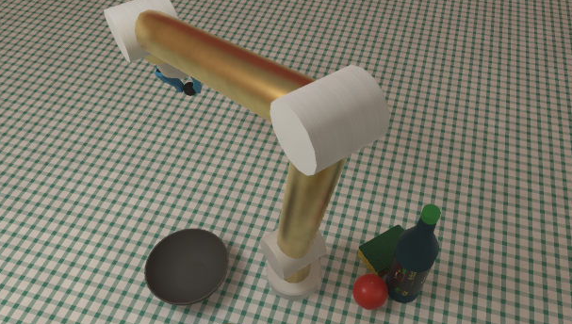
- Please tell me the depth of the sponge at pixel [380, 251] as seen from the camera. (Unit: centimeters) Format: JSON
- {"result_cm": 99.0}
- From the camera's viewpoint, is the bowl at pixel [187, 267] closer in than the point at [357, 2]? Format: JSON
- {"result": true}
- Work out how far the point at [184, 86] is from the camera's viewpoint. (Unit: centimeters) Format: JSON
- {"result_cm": 103.8}
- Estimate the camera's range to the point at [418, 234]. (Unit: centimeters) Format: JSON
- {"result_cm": 78.1}
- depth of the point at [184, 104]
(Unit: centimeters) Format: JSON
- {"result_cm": 136.2}
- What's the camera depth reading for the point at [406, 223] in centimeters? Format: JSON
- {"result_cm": 107.4}
